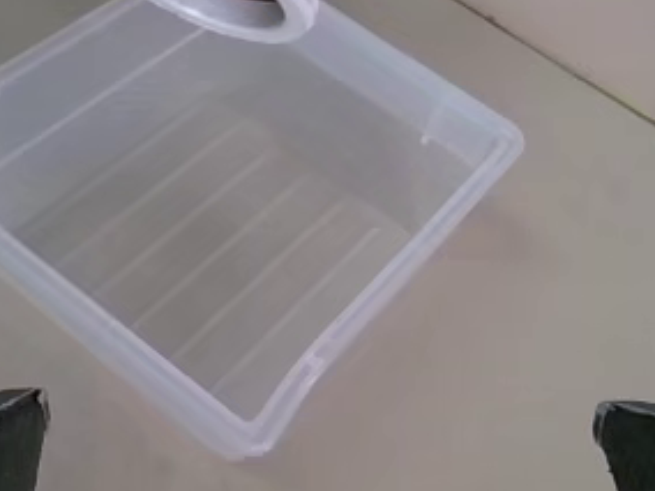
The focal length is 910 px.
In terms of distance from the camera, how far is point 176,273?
25.4 centimetres

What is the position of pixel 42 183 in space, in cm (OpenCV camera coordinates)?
(-7.9, -1.7, 24.6)

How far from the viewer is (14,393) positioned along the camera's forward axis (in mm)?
100

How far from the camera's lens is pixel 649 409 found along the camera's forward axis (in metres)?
0.099

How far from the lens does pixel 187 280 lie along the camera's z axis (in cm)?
25.4

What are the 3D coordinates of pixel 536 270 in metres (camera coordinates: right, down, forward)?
(0.063, 0.008, 0.287)

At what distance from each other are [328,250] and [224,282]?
1.38 inches

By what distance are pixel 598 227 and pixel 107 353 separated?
17.0 centimetres

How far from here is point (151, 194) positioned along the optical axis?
0.270 m

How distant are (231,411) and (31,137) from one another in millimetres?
88

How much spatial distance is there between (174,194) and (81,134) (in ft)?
0.111

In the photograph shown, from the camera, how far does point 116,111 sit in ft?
0.862

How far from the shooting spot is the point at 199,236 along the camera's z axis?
10.46 inches

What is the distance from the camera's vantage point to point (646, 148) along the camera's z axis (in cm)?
34.4

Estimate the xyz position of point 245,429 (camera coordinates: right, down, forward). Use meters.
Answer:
(-0.020, 0.043, 0.208)

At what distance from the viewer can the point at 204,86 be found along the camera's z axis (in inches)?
11.79

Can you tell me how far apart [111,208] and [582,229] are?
5.96 inches
